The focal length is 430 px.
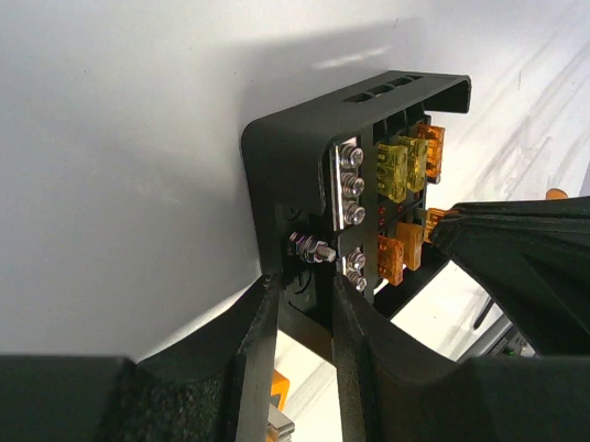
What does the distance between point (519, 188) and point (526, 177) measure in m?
0.02

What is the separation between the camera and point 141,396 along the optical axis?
1.66 inches

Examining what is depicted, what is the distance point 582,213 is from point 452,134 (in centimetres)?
11.5

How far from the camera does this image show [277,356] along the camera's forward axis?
174mm

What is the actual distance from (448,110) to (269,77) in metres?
0.07

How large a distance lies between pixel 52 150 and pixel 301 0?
8.2cm

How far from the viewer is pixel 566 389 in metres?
0.03

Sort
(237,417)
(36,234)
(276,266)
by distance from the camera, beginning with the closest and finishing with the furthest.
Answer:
(237,417) → (36,234) → (276,266)

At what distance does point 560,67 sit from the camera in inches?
13.53

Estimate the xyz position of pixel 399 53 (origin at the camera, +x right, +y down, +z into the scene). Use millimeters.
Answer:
(42, -68, 173)

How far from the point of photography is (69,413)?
0.03 meters

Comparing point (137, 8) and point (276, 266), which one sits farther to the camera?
point (276, 266)

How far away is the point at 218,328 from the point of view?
0.313ft

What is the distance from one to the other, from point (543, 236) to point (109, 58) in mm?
127

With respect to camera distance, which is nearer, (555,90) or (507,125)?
(507,125)

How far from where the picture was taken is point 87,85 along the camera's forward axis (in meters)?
0.09

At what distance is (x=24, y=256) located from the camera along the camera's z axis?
9.5 cm

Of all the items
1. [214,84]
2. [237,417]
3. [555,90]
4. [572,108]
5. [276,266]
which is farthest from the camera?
[572,108]

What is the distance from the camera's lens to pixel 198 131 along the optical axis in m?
0.12

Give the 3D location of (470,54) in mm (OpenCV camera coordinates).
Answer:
(91, -86, 220)

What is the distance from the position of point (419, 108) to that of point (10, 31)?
0.12 metres

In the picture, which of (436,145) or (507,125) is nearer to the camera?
(436,145)

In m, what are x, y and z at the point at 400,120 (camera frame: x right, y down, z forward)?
(0.035, -0.034, 0.144)
